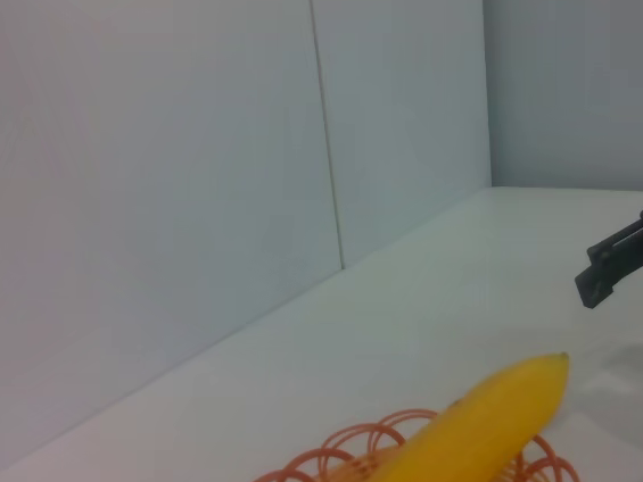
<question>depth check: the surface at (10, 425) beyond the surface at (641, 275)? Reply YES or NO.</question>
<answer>NO.</answer>
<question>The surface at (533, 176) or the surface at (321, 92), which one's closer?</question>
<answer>The surface at (321, 92), it seems.</answer>
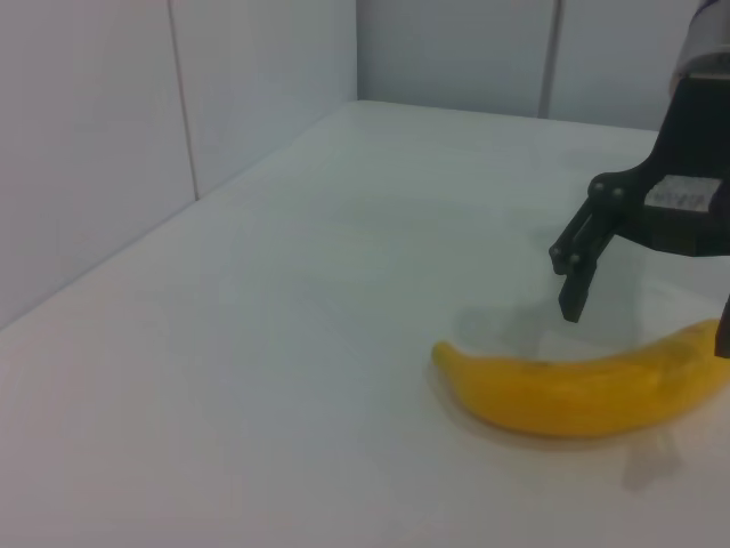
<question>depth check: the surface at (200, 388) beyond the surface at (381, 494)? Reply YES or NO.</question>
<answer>YES.</answer>
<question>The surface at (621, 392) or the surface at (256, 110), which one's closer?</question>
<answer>The surface at (621, 392), it seems.</answer>
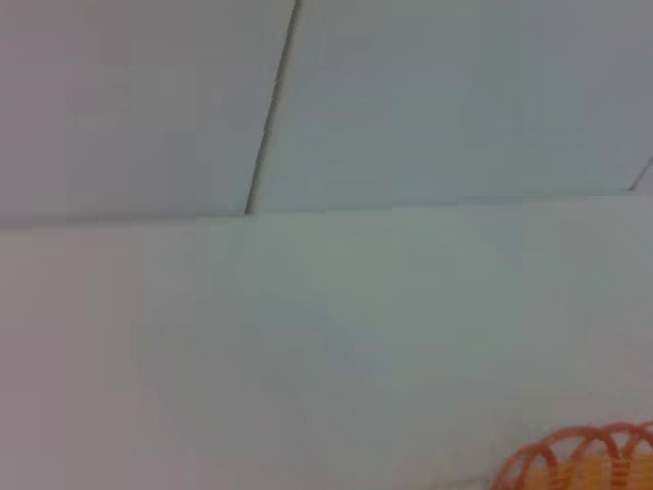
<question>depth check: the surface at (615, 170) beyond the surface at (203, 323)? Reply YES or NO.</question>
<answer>YES.</answer>
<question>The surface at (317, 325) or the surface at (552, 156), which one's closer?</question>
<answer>The surface at (317, 325), it seems.</answer>
